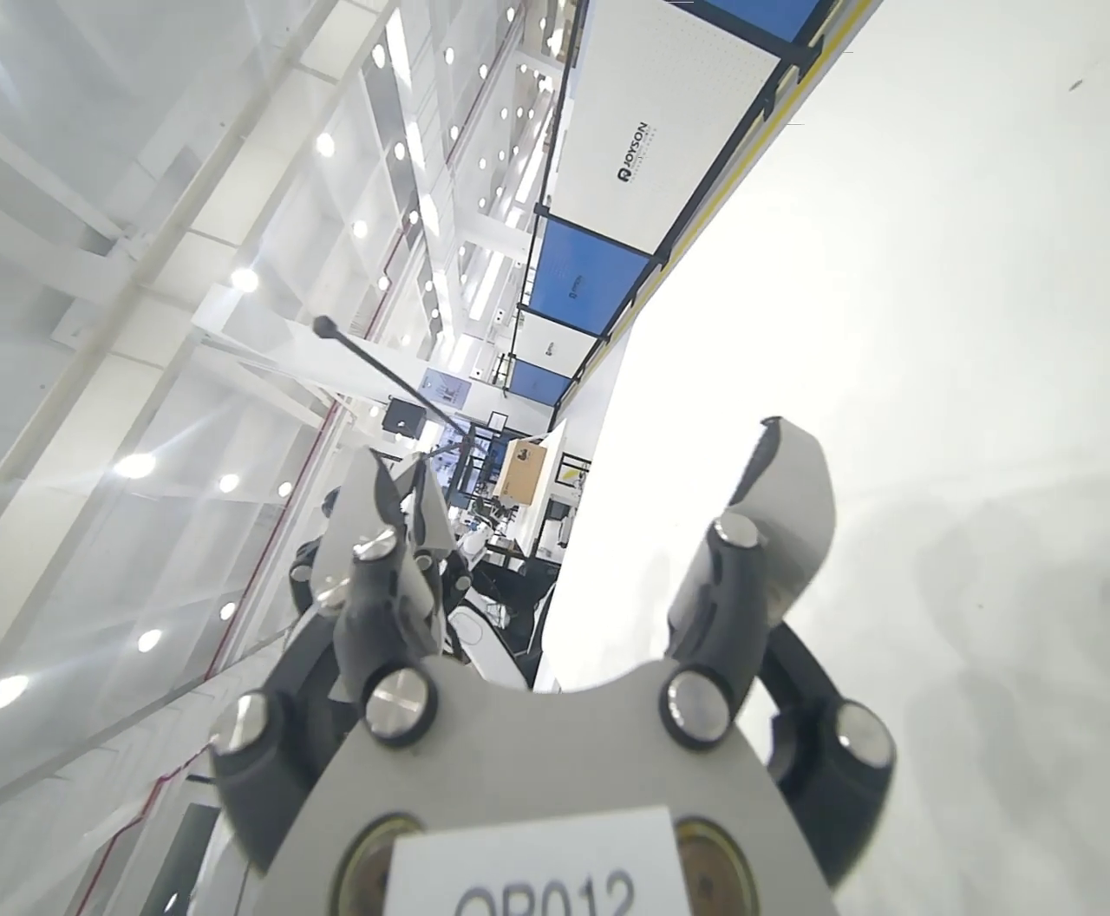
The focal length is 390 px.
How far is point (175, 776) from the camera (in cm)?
418.4
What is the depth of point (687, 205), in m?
2.549
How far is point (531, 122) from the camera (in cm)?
559.5
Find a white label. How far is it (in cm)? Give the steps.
Position in the image: (545, 866)
Edge pixels: (391, 860), (679, 860)
Apparent span = 679 - 391 = 288 px
Real span ~ 3.1 cm
Distance from the camera = focal length * real span / apparent span = 390 * 3.1 / 288 = 4.2 cm
